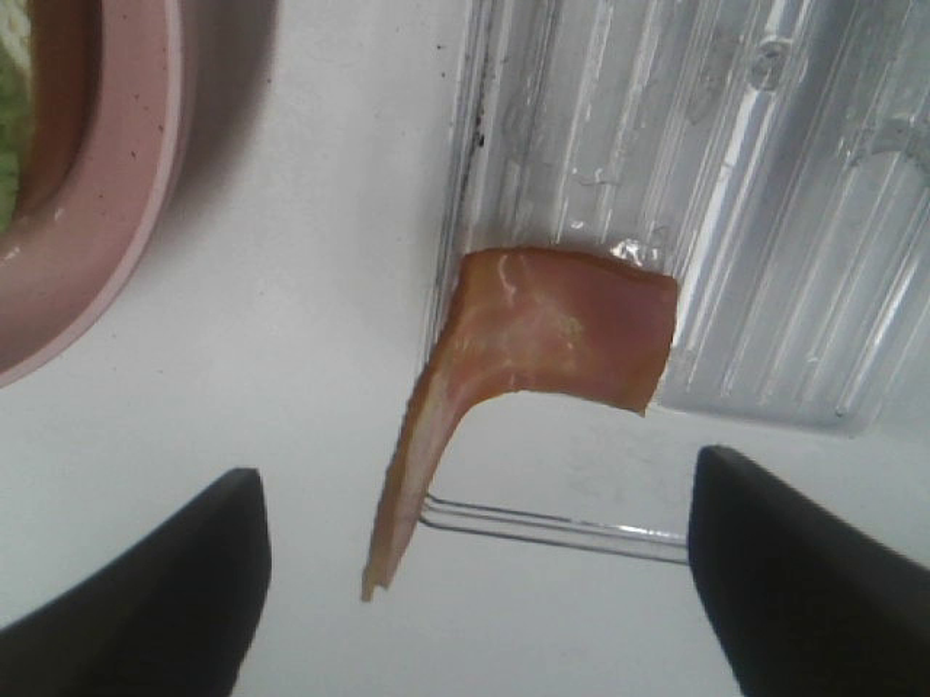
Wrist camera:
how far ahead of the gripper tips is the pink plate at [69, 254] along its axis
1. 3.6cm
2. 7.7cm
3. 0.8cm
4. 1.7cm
2
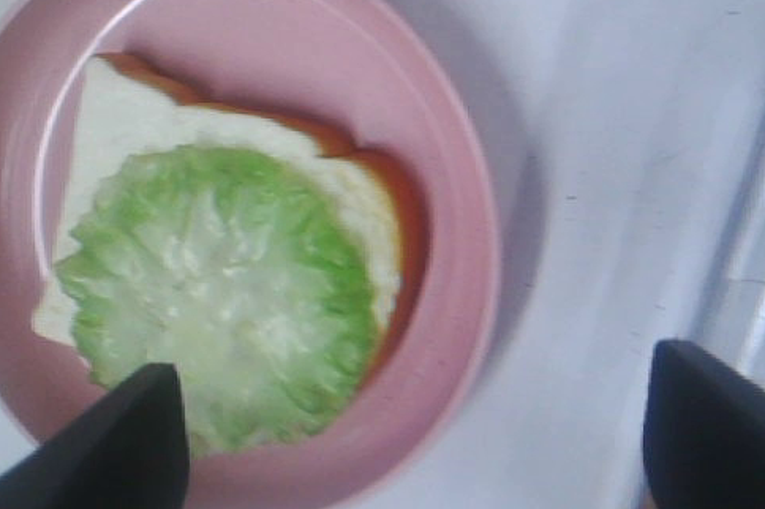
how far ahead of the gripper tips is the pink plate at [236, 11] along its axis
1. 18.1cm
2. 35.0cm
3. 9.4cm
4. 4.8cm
1
